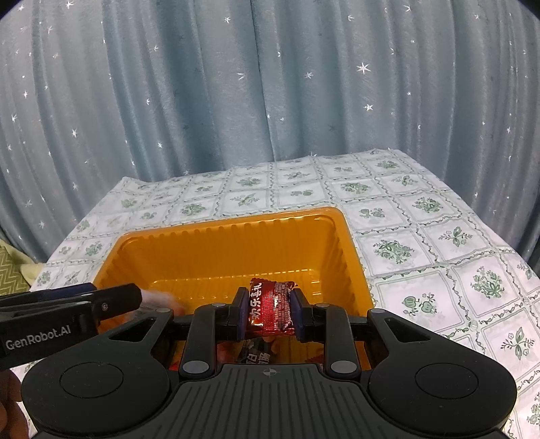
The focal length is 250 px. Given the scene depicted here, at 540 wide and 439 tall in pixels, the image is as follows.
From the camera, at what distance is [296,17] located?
43.5 cm

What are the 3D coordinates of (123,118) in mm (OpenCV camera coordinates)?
(-395, -310, 547)

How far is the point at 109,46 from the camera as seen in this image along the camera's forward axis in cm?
42.3

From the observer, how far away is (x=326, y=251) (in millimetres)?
257

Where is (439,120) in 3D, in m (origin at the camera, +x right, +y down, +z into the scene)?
(0.515, -0.344, 0.581)

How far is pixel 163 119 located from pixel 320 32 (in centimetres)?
46.3

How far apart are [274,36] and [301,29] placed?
0.085 m

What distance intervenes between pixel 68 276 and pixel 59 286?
0.027 meters

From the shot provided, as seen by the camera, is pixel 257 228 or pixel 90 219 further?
pixel 90 219

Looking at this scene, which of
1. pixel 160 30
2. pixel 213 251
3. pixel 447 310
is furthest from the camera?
pixel 160 30

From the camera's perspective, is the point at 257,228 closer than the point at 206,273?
Yes

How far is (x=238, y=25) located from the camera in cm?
40.8

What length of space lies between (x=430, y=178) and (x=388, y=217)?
0.602 feet

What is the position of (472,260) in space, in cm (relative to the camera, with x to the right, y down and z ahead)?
(25.7, 3.5, 24.1)

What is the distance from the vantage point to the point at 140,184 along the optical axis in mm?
619

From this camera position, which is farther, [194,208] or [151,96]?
[151,96]

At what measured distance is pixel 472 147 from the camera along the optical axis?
0.553 meters

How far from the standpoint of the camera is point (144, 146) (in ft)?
2.018

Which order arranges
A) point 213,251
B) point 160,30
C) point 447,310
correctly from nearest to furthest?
point 447,310, point 213,251, point 160,30

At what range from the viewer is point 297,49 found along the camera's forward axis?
486 mm

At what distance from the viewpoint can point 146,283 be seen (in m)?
0.297

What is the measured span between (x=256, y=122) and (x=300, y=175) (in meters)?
0.179

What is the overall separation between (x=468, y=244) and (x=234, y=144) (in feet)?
1.753
